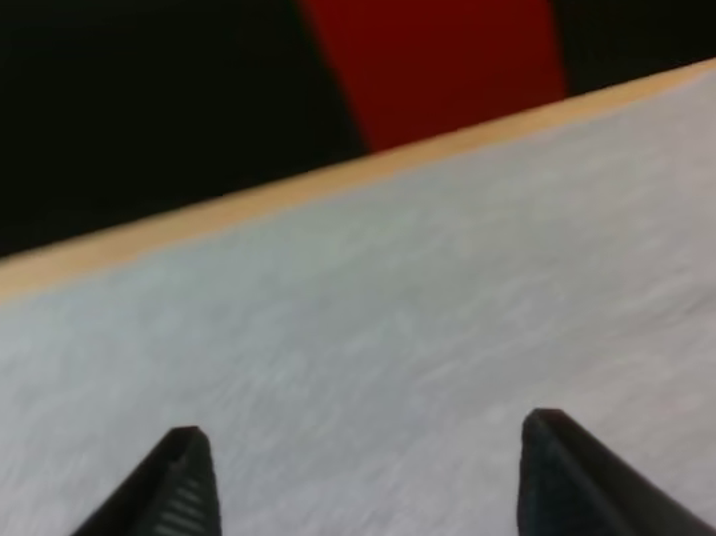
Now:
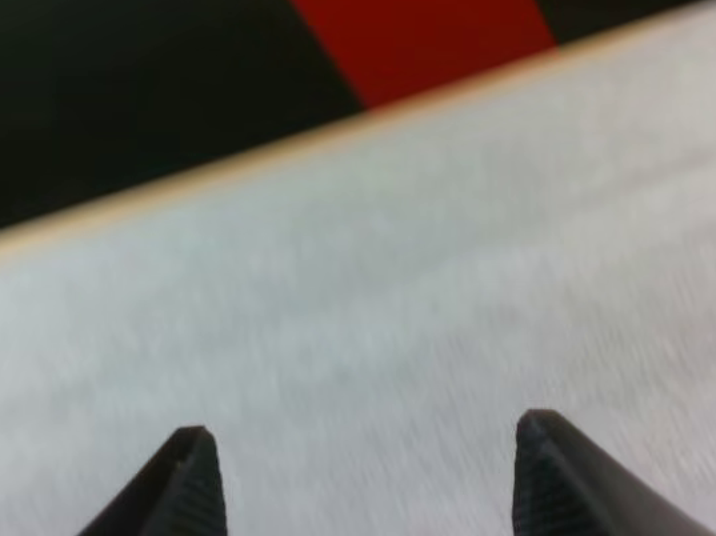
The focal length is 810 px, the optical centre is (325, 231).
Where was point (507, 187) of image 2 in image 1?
[553, 287]
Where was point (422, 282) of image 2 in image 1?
[467, 419]
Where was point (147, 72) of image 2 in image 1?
[103, 53]
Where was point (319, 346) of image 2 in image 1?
[349, 507]
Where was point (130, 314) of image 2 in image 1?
[101, 426]
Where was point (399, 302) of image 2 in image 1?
[442, 448]
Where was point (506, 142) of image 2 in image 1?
[544, 219]
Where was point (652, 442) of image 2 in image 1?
out of view
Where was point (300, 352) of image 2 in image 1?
[326, 516]
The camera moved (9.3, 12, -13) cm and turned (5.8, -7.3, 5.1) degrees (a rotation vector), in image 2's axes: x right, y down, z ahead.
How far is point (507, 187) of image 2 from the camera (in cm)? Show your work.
Match in image 1: (553, 287)
Lens distortion: small
With the camera's turn undone = (553, 287) rotated by (-5.8, 7.3, -5.1) degrees = (681, 348)
Disparity in x = 681 - 507 = 174 px
Pixels from centre = 681 - 325 = 356 px
Depth = (focal length * move right - pixels from centre * move ahead) / disparity = (810 * 9.3 - 356 * (-13)) / 174 = (7533 - (-4628)) / 174 = 12161 / 174 = 69.9 cm
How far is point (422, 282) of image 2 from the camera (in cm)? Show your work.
Match in image 1: (467, 419)
Lens distortion: small
With the camera's turn undone = (467, 419) rotated by (-5.8, 7.3, -5.1) degrees = (603, 497)
Disparity in y = 497 - 282 = 215 px
Pixels from centre = 497 - 231 = 266 px
Depth = (focal length * move down - pixels from centre * move ahead) / disparity = (810 * 12 - 266 * (-13)) / 215 = (9720 - (-3458)) / 215 = 13178 / 215 = 61.3 cm
